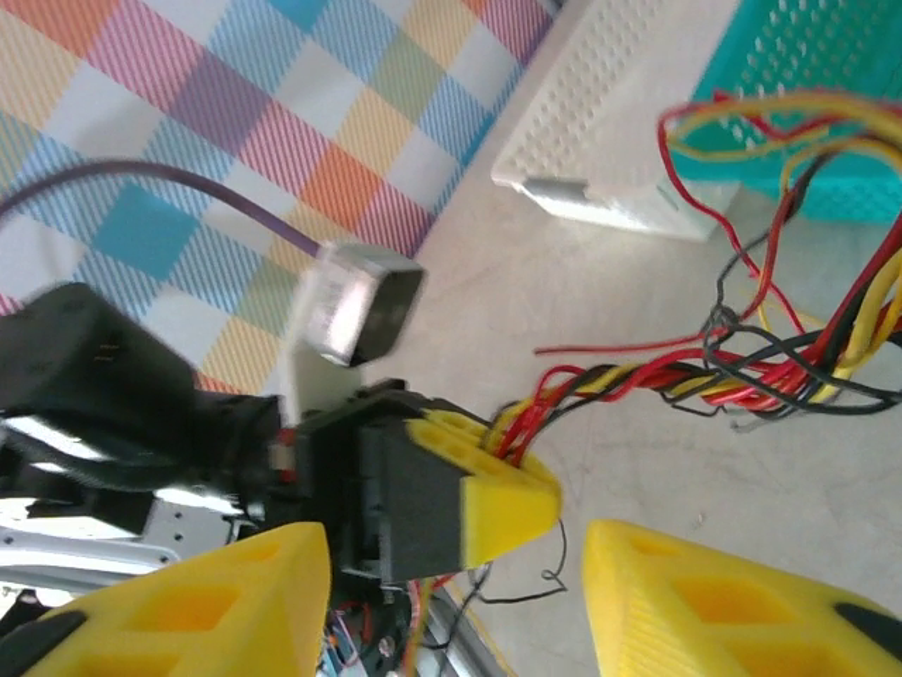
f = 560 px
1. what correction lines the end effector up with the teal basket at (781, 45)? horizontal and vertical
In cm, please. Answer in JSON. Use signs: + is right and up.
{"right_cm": 20.8, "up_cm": 8.6}
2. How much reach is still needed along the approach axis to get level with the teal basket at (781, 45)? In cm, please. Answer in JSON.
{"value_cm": 32.3}
